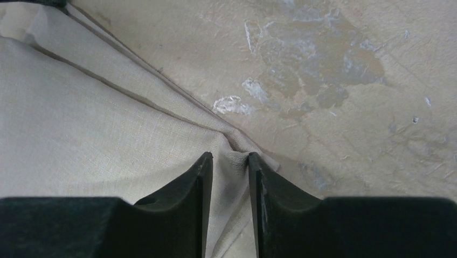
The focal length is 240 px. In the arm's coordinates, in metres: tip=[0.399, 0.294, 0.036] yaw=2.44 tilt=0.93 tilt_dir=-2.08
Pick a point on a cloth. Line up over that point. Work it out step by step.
Cloth: pixel (103, 135)
Spot straight below the gripper: (234, 155)
Error right in the picture ≈ -0.110 m
Error up in the picture ≈ 0.013 m
Picture right, in the arm's axes = (cos(yaw), sin(yaw)) = (cos(2.44), sin(2.44)) = (-0.764, 0.645)
Picture up, in the arm's axes = (-sin(yaw), cos(yaw)) = (-0.645, -0.764)
Move = error right × picture right + error up × picture up = -0.110 × (-0.764, 0.645) + 0.013 × (-0.645, -0.764) = (0.076, -0.081) m
New position = tip + move = (0.399, 0.294) + (0.076, -0.081) = (0.475, 0.213) m
Length of the move = √(0.076² + (-0.081)²) = 0.111 m
Already lined up (within 0.02 m)? 0.111 ≥ 0.02, so no
